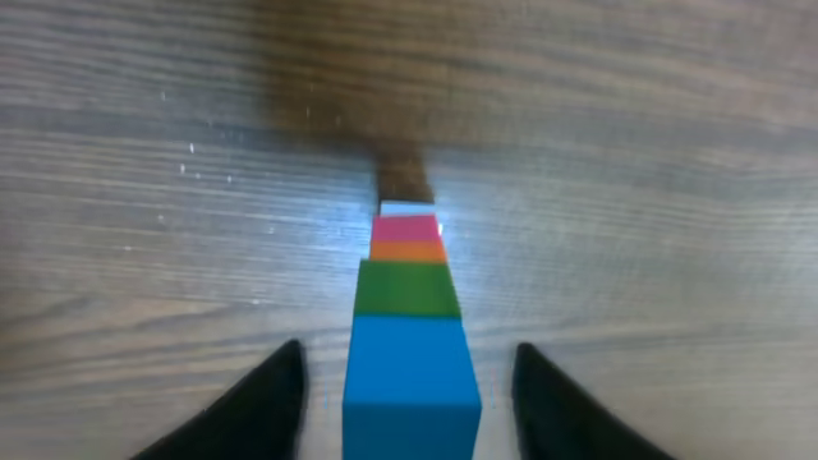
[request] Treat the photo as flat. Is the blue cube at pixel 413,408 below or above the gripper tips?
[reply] below
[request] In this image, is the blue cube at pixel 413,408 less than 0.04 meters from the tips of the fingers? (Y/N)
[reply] Y
